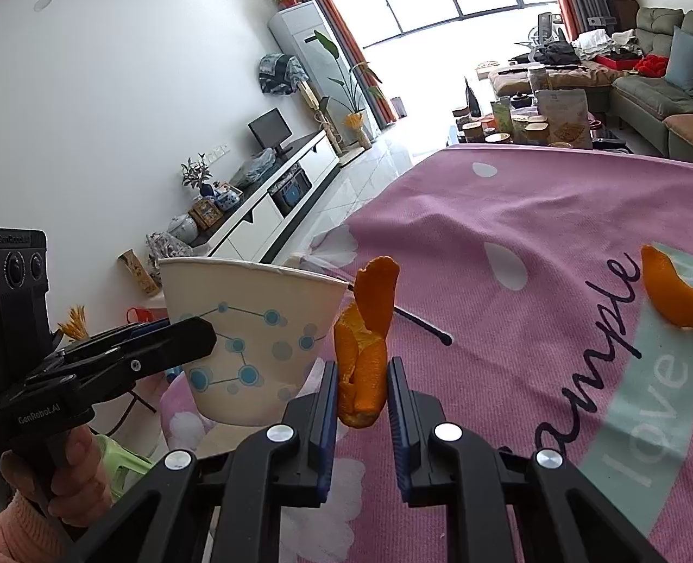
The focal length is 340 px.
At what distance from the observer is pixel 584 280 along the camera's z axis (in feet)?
0.516

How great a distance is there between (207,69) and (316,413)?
2.759 metres

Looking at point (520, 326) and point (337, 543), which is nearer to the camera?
point (337, 543)

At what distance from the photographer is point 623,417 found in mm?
96

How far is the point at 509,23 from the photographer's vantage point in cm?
299.8

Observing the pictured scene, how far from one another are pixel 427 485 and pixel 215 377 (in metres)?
0.124

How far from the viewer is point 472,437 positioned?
2.90 inches

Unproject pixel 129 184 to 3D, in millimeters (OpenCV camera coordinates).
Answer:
(-1226, -551, 1534)

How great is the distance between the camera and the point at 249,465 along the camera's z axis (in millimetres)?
67

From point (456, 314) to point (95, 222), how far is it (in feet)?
6.016

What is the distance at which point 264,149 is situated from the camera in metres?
2.424

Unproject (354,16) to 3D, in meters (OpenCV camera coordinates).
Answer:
(0.062, -3.718, 3.587)

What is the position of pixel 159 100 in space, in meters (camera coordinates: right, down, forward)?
(-1.223, -1.177, 1.688)

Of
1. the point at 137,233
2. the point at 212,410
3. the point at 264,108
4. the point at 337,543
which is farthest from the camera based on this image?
the point at 264,108

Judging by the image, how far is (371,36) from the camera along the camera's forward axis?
3.849 m

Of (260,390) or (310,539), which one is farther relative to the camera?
(260,390)

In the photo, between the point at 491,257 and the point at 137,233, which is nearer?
the point at 491,257

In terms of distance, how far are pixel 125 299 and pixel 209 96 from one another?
156.9 cm

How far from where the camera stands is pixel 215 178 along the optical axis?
2.083m

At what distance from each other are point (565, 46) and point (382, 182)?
194.7 centimetres

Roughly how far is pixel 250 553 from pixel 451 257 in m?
0.210

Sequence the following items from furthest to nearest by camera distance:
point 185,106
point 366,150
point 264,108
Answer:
point 366,150, point 264,108, point 185,106

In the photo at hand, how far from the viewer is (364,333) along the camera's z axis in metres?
0.140
